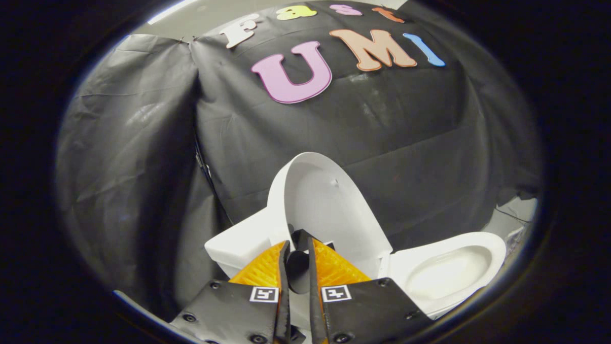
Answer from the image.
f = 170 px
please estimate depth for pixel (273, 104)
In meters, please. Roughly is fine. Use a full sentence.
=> The range from the camera to pixel (273, 104) is 0.58 m.
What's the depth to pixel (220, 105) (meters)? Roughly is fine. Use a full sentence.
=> From the lens, pixel (220, 105) is about 0.60 m away.
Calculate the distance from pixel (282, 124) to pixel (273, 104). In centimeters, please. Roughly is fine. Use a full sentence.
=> Measured in 3D, the distance from pixel (282, 124) to pixel (273, 104) is 10 cm.
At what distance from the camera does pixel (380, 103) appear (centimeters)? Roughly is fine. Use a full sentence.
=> Along the camera's viewing axis, pixel (380, 103) is 53 cm out.
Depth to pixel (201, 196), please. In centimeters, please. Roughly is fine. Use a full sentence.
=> Pixel (201, 196) sits 53 cm from the camera.
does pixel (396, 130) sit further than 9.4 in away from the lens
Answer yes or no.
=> yes
